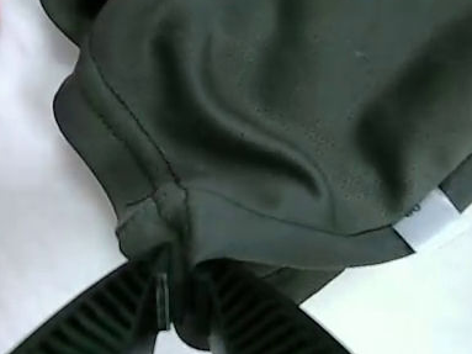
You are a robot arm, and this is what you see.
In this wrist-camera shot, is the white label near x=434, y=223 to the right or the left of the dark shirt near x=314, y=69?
right
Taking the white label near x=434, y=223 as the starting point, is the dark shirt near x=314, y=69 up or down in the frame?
up
